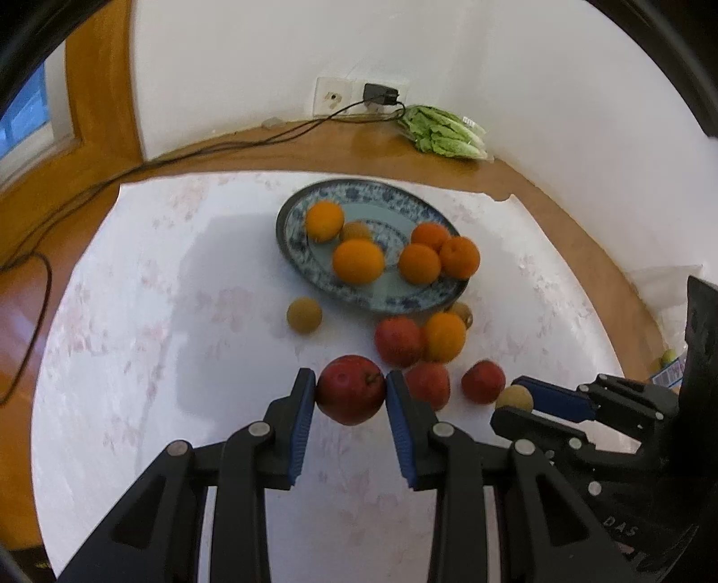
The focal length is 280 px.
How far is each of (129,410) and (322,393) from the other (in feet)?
0.43

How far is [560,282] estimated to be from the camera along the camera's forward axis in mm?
279

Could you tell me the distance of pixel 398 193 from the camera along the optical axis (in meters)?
0.28

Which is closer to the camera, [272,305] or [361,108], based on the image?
[272,305]

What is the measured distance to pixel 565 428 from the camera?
9.0cm

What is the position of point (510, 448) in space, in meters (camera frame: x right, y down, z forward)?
(0.050, 0.043, 0.065)

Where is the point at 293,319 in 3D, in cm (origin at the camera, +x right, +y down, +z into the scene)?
(-3.4, 0.8, 17.2)

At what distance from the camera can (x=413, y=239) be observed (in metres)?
0.23

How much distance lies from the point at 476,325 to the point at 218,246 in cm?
23.1

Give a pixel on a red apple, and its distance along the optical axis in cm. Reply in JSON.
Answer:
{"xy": [351, 389], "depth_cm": 10.8}

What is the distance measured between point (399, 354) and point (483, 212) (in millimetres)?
274

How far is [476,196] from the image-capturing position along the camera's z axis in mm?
356

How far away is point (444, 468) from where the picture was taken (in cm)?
6.5

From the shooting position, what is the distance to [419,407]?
3.60 inches

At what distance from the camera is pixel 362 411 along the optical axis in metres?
0.11

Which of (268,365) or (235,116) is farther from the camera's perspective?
(235,116)

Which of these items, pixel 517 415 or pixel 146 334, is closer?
pixel 517 415

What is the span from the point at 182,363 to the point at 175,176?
0.923 ft
